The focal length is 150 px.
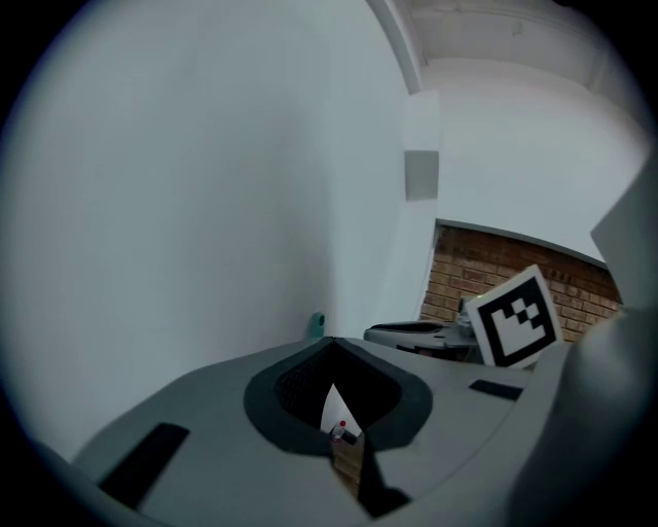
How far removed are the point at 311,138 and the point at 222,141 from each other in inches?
4.73

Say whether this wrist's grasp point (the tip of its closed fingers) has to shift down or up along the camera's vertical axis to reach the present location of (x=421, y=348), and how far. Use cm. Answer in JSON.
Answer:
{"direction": "down", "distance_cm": 2.4}

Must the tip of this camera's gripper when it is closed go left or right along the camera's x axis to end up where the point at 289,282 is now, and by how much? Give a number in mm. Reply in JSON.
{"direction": "left", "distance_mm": 65}

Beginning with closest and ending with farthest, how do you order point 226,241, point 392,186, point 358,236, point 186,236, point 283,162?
point 186,236
point 226,241
point 283,162
point 358,236
point 392,186

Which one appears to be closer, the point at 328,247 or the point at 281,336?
the point at 281,336

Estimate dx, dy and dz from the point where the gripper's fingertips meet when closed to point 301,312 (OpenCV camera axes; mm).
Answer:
(-55, 29, 136)

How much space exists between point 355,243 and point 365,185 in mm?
135

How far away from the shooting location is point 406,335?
0.141 m

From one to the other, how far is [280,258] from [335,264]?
0.429 ft

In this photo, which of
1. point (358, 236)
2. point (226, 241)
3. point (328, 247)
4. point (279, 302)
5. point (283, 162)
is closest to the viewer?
point (226, 241)

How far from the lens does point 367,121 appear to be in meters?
0.275

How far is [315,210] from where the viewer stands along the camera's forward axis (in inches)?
8.67

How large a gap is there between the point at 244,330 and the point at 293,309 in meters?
0.081

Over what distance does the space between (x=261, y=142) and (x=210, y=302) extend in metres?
0.171

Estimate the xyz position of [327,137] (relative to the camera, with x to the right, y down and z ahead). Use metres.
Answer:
(-0.004, -0.191, 0.200)

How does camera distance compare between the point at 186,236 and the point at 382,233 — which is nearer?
the point at 186,236

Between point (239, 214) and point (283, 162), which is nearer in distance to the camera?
point (239, 214)

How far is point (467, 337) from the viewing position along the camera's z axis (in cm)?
9.9

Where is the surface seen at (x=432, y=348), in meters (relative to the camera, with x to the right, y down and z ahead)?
(0.088, 0.074, 0.110)

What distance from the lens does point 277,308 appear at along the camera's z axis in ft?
0.663

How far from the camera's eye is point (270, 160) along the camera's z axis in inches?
5.73

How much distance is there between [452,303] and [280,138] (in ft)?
3.013

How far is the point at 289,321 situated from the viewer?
22.6cm

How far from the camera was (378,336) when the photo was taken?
0.163 metres

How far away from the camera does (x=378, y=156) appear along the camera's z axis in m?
0.354

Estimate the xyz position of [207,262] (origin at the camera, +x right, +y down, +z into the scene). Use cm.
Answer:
(-11.3, 0.1, 12.1)

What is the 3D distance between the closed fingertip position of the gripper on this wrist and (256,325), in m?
0.126
